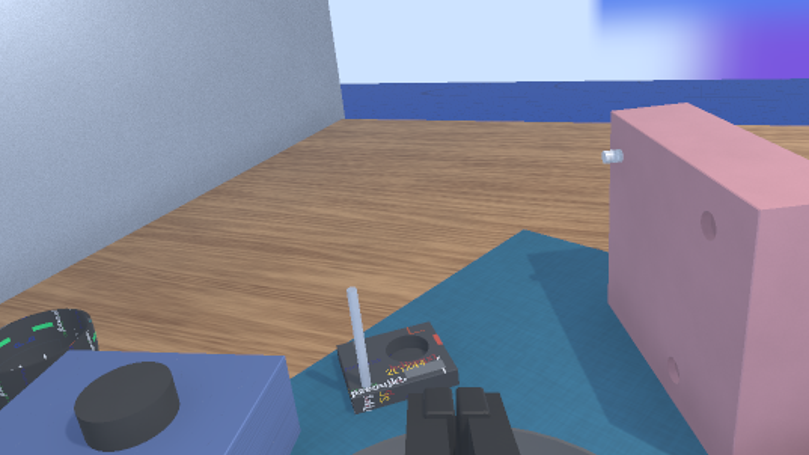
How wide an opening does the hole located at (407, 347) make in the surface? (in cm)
3
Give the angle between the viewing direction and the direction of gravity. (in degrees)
66
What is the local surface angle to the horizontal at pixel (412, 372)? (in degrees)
1
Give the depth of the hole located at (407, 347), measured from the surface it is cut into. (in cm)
1
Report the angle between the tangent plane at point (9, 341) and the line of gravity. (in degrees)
3
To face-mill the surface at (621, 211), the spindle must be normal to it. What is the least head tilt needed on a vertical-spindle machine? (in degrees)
90
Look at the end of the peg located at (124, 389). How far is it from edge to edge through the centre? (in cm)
4
